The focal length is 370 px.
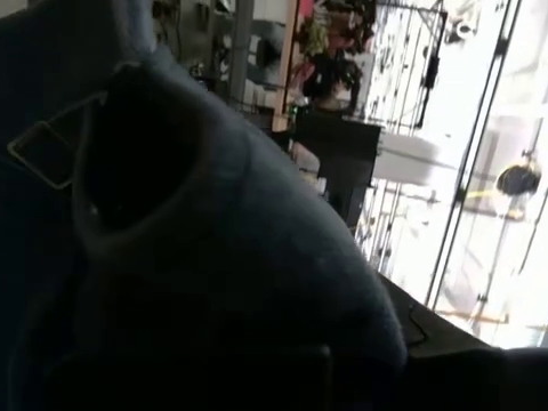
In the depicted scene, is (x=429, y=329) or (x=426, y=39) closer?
(x=429, y=329)

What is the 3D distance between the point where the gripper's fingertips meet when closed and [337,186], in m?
2.633

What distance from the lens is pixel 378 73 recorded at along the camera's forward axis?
10.188ft

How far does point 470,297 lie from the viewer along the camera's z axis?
329.9cm

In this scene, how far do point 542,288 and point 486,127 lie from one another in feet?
4.734

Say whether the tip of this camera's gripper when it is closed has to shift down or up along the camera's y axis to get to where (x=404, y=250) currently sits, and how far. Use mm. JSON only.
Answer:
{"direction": "down", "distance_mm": 414}

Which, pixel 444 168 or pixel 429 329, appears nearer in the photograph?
pixel 429 329

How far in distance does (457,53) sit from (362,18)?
3.457ft

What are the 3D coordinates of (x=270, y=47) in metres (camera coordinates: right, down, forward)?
(-0.027, -1.337, 3.126)

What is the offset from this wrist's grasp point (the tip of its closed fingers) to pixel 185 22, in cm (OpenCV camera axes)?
(-63.0, -129.8, 250.8)

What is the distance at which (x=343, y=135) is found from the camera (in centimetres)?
273.1

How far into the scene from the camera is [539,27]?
2.973 metres

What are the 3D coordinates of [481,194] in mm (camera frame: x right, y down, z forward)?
(1902, -99, 3226)

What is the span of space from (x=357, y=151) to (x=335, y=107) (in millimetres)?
430

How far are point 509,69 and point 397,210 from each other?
61.79 inches

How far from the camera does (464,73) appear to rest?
10.154 ft

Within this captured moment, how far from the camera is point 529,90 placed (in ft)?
10.096

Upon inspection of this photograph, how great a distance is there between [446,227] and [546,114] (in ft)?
4.129

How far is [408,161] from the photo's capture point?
3282mm

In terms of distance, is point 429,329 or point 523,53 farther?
point 523,53

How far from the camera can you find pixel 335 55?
2.664 m

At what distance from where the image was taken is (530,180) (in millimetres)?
3013

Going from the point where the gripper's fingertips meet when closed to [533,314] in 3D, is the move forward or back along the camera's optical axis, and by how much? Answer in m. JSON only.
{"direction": "forward", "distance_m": 2.535}

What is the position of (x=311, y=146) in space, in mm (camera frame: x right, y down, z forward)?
(286, -443, 2773)

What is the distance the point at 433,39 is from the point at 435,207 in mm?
1474
